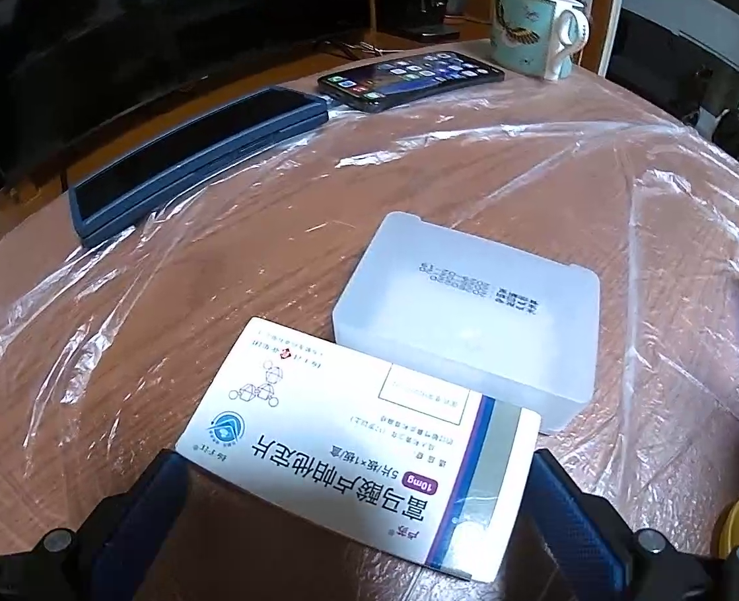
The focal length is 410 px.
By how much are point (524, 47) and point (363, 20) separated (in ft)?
3.719

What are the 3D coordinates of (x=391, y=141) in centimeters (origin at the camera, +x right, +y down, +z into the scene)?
(1.3, -9.1, 21.9)

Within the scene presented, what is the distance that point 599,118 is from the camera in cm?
26.1

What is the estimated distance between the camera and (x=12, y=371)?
0.426ft

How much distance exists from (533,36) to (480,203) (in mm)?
225

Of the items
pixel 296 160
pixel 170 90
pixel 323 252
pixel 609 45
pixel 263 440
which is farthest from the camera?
pixel 609 45

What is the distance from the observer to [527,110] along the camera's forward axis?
25.4cm

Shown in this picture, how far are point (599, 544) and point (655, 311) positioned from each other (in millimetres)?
125

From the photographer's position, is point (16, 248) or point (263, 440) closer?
point (263, 440)

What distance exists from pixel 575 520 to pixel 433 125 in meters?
0.223

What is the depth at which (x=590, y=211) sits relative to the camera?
7.26 inches

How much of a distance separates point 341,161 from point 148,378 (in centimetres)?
14.2

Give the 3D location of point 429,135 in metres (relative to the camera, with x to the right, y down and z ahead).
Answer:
(0.035, -0.097, 0.223)

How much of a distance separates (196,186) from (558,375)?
19.1cm

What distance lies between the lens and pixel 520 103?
0.854 feet

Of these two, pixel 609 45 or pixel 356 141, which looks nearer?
pixel 356 141

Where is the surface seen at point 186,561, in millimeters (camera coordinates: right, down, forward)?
(-53, 75, 91)

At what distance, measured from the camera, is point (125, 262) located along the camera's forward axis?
16.6 cm

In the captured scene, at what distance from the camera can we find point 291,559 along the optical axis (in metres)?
0.094

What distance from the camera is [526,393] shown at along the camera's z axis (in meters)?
0.103

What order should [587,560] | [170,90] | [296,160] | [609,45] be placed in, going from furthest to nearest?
[609,45], [170,90], [296,160], [587,560]

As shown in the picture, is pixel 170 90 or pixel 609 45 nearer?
pixel 170 90

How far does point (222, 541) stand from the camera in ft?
0.315
